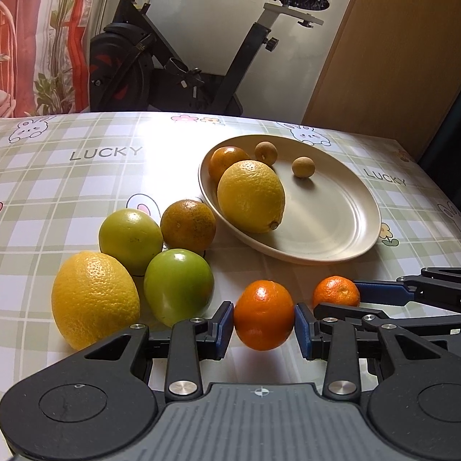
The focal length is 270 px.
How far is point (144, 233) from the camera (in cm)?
16.1
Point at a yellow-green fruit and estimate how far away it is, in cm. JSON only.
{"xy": [130, 235], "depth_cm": 15.5}
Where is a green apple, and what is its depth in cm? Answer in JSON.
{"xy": [178, 281], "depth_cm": 14.7}
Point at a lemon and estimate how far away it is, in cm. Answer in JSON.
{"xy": [94, 294], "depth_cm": 11.6}
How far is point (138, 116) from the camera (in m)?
0.332
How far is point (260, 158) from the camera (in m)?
0.294
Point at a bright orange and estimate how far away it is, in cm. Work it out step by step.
Pixel: (264, 307)
Edge pixels: (263, 280), (263, 350)
Size in the image = 350 - 280 = 70 px
Actual size ≈ 3.8 cm
Distance from the camera = focal length × actual size / size in the image = 270 × 3.8 / 70 = 14.7 cm
